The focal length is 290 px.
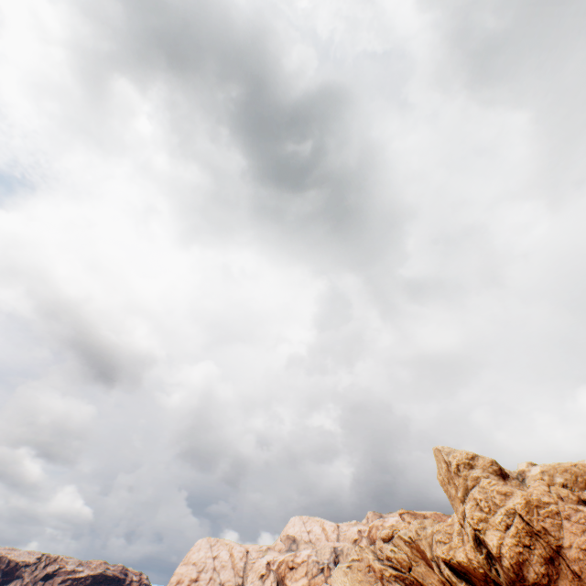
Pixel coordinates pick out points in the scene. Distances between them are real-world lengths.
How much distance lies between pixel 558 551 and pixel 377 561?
54724 millimetres

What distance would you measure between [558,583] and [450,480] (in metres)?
23.9

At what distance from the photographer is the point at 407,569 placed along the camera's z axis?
74.0 m

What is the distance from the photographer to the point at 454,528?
65.7 m

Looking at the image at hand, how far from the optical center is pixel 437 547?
215ft

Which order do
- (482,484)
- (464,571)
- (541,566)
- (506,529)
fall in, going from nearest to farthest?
(541,566) < (506,529) < (482,484) < (464,571)

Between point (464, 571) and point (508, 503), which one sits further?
point (464, 571)

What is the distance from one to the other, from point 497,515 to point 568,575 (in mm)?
9106

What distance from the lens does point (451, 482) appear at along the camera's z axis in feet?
207

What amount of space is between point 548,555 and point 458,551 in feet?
85.1

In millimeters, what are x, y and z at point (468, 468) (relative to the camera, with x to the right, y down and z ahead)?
(34971, 34971, 58438)

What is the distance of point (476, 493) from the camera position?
5244 centimetres

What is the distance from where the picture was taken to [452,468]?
5966 centimetres

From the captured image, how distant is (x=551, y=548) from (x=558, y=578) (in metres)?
3.12

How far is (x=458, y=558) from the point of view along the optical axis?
60188mm

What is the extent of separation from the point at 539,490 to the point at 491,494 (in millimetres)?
8298

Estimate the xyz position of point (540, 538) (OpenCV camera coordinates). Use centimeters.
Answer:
(3590, 3563, 4247)

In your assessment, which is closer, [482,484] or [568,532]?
[568,532]

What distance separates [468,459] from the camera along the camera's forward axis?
59594 mm

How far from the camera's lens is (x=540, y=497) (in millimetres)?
45781

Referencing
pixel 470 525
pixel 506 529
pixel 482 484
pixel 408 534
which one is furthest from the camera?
pixel 408 534

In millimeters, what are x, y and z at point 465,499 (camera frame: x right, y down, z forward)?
(32748, 39176, 55594)

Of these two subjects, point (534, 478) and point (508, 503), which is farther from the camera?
point (534, 478)
